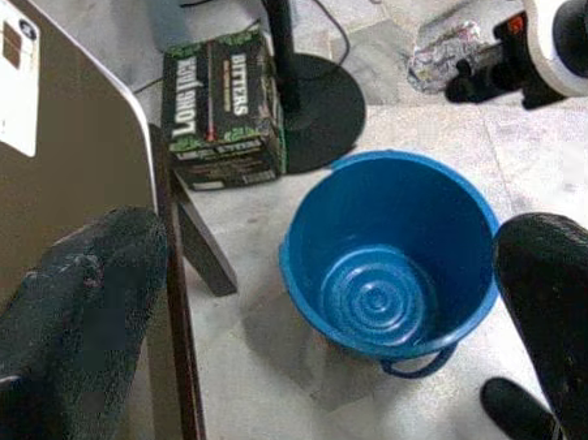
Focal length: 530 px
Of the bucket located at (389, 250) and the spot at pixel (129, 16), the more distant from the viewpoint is the spot at pixel (129, 16).
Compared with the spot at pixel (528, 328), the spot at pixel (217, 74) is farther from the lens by 793mm.
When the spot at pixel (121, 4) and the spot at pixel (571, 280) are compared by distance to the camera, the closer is the spot at pixel (571, 280).
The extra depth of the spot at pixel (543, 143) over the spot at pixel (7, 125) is 711mm.
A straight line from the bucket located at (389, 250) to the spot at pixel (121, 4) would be 812mm long.
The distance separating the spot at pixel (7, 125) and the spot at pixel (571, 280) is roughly 240mm.
